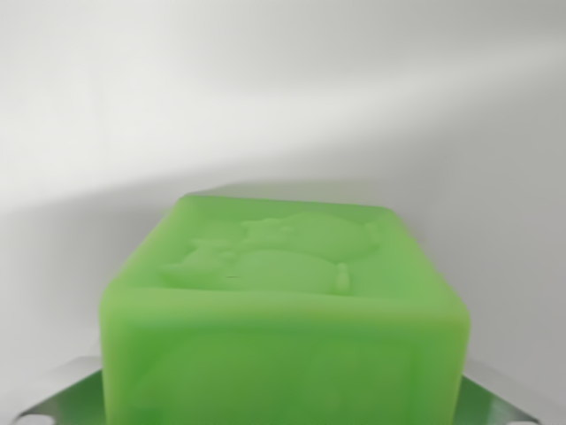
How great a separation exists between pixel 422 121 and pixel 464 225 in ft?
0.095

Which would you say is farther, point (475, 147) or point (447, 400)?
point (475, 147)

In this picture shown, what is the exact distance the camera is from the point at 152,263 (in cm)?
8.0

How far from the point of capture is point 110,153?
10.9 centimetres

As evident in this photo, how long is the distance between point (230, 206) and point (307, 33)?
0.043 meters

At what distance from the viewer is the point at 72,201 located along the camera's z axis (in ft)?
0.369

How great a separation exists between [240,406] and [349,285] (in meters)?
0.027

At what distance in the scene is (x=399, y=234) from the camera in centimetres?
9.9

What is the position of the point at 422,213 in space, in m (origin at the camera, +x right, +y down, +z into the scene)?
(0.033, 0.000, 0.113)

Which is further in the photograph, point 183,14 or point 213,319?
point 183,14

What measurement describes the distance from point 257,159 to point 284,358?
52 millimetres

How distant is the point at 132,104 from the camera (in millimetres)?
106

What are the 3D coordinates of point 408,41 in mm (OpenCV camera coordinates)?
(27, -39, 101)

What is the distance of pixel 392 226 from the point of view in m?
0.103

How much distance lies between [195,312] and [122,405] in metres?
0.022

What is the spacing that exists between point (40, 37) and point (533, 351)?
148mm

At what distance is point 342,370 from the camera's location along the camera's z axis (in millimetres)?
73

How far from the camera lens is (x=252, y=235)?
3.65 inches

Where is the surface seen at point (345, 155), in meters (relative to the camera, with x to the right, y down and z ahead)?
(0.014, -0.014, 0.109)

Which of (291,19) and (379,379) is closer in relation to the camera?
(379,379)

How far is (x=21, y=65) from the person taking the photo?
4.06 inches
